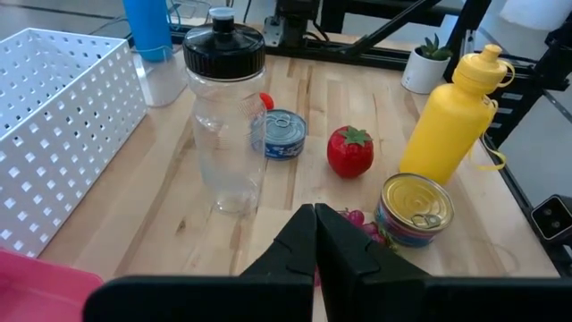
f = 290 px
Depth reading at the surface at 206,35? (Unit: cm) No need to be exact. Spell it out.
twenty-three centimetres
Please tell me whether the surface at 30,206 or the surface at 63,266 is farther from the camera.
the surface at 30,206
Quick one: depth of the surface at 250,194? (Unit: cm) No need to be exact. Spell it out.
thirty-five centimetres
